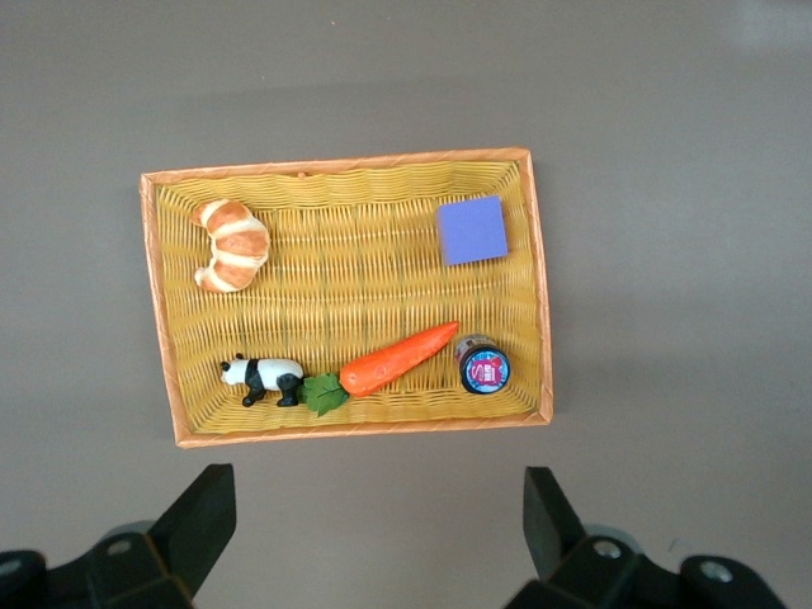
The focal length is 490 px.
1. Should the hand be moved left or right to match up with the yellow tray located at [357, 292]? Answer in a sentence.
With respect to the fingers, the yellow tray is located on the left.
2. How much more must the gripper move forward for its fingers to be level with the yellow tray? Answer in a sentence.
The axial distance from the jaws to the yellow tray is 39.4 cm.
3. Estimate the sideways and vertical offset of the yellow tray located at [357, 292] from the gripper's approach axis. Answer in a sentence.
To line the gripper up with the yellow tray located at [357, 292] in its own frame, it should move 5.0 cm to the left and 4.7 cm up.
